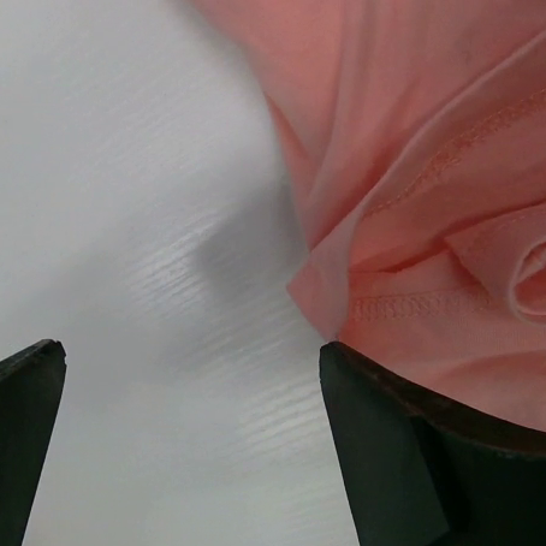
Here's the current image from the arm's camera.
<question>In image terms, is the pink cloth located at [433, 119] left of the end effector? Return a boolean.</question>
<answer>False</answer>
<question>how far till the fingertips are even with the pink cloth located at [433, 119]
Answer in millimeters. A rough figure will do. Tell me briefly.</question>
<answer>41 mm.</answer>
